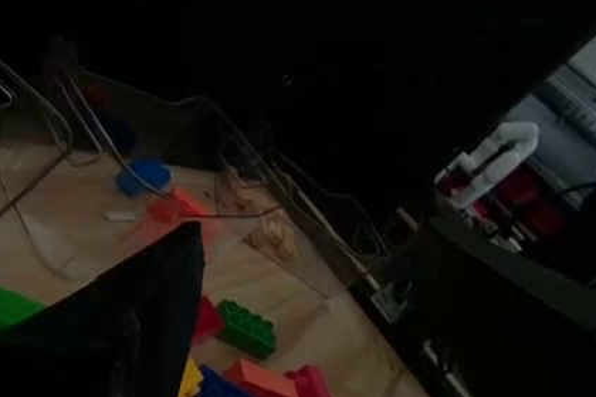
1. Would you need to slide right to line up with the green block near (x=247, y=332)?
no
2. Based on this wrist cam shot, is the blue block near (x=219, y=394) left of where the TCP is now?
yes
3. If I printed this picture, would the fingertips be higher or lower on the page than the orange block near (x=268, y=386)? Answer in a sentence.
The fingertips are higher in the picture.
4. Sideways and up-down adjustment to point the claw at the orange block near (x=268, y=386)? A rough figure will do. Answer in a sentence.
To aim the arm at the orange block near (x=268, y=386), jog it 0.02 m to the left and 0.24 m down.
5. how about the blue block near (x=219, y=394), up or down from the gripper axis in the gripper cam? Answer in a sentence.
In the gripper's camera frame, the direction toward the blue block near (x=219, y=394) is down.
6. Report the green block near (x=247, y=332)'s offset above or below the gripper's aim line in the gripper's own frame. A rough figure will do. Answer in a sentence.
Aligning the fingers with the green block near (x=247, y=332), as seen in the wrist camera, takes a vertical move of 0.24 m down.
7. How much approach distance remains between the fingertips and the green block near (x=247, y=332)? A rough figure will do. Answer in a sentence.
Projected onto the approach axis, the distance from the fingertips to the green block near (x=247, y=332) comes to 0.25 m.
